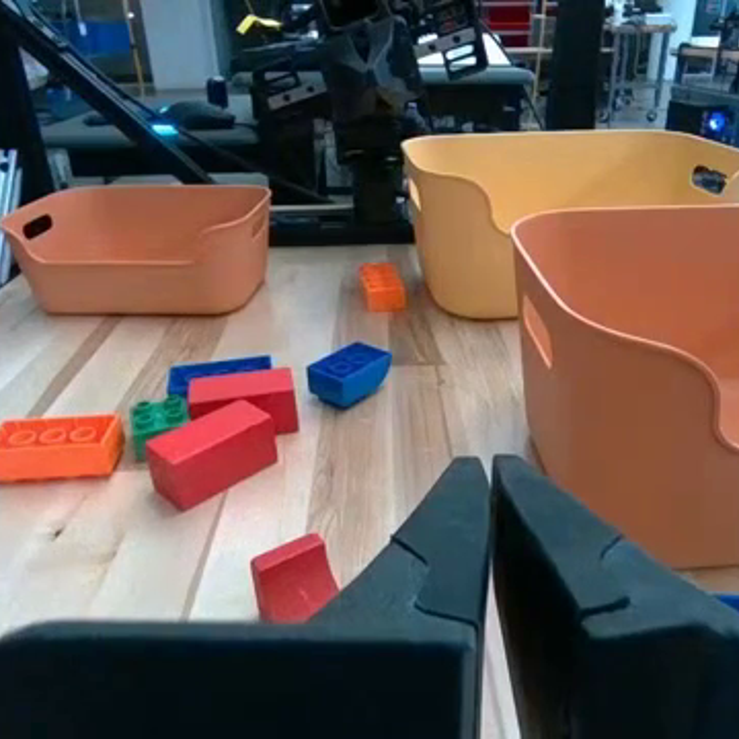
### how far is it the red block near column 206, row 454 to the small green block near column 154, row 417
Answer in meters. Just the number.
0.063

### Not the length, the width: how wide is the red block near column 206, row 454? Answer in meters. Just the number.
0.039

